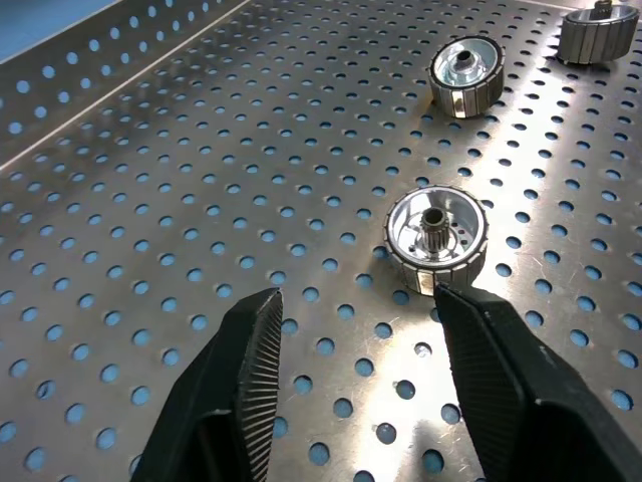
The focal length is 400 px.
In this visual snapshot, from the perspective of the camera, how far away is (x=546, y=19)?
0.30 metres

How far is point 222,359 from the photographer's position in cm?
7.0

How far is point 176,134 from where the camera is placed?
26.2 cm

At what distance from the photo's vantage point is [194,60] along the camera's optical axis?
30.9 centimetres

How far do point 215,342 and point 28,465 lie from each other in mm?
141

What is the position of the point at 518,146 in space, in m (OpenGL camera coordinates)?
(0.115, 0.058, -0.231)

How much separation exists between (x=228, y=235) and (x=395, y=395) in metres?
0.12

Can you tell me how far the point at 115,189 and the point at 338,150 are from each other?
136 millimetres

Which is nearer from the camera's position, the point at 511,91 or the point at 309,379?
the point at 309,379

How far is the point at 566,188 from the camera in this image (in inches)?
8.23

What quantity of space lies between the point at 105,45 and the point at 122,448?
27.1cm

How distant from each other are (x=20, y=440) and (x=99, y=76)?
24.3cm

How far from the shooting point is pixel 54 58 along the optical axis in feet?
0.85

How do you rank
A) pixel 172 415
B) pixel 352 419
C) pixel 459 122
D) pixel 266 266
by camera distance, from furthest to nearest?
1. pixel 459 122
2. pixel 266 266
3. pixel 352 419
4. pixel 172 415

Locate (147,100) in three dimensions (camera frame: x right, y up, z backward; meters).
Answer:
(-0.125, 0.104, -0.284)

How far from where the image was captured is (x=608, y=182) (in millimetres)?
209

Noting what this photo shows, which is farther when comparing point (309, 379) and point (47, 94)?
point (47, 94)

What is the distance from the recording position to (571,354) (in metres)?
0.16

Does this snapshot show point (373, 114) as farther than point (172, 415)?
Yes

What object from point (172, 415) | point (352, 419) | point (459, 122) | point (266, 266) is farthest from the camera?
point (459, 122)

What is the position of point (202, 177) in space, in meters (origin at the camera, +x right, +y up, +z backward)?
(-0.072, 0.040, -0.238)

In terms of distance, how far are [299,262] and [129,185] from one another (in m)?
0.12

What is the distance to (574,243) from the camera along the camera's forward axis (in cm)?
18.9
